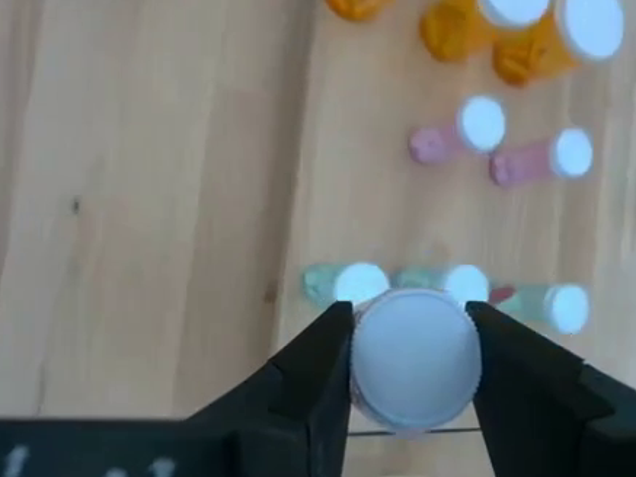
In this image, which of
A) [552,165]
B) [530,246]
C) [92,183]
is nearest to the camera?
[552,165]

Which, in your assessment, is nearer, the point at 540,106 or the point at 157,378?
the point at 157,378

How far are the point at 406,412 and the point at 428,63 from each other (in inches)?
10.19

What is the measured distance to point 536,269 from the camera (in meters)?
0.32

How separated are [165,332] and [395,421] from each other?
0.22 metres

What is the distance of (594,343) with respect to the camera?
1.257 ft

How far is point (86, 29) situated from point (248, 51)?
0.296ft

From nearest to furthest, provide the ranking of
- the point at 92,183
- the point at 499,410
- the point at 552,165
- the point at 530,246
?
the point at 499,410, the point at 552,165, the point at 92,183, the point at 530,246

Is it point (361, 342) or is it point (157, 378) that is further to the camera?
point (157, 378)

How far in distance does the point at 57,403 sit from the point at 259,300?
12.2 cm

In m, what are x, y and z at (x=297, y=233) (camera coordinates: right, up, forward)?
(-0.011, 0.003, 0.265)

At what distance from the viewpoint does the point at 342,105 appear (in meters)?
0.28

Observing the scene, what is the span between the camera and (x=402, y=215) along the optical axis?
285 mm

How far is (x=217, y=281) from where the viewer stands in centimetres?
29.4

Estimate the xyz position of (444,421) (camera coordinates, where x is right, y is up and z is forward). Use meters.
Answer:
(0.024, -0.034, 0.087)

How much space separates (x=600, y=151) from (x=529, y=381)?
1.327ft

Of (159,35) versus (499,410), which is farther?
(159,35)

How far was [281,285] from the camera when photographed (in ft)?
0.87

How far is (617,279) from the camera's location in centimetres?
39.5

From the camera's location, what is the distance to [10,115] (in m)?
0.27

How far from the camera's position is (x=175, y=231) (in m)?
0.29

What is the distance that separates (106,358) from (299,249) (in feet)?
0.41

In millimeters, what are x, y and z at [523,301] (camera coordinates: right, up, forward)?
(125, -39, 277)
